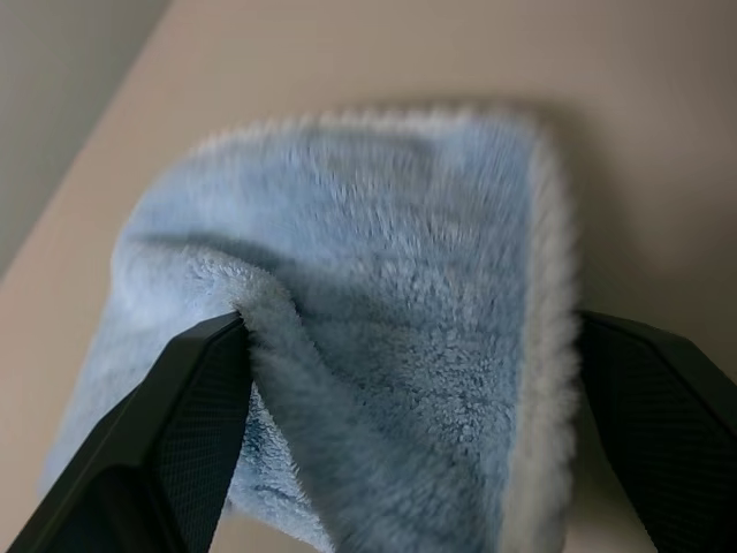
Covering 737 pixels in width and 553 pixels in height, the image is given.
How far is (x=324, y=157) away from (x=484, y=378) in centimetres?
6.1

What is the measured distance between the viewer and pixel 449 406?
87 mm

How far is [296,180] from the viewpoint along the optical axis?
4.41 inches

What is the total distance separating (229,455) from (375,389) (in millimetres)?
31

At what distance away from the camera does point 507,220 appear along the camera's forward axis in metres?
0.090

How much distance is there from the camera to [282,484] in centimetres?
8.9

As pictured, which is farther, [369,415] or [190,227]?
[190,227]

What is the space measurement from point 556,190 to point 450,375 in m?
0.042

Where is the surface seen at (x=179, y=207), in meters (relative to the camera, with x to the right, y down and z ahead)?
(-0.056, -0.021, 0.138)

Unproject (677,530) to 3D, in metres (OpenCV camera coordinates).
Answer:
(0.047, 0.038, 0.067)

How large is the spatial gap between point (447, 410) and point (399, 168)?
0.052 meters

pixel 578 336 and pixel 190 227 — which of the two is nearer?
pixel 578 336

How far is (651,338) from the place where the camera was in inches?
2.83

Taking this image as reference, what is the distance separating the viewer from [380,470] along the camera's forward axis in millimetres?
84

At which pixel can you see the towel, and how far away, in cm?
(380,288), 9.8 cm

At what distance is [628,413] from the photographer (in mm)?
75

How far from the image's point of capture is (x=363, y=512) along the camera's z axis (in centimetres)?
8.1
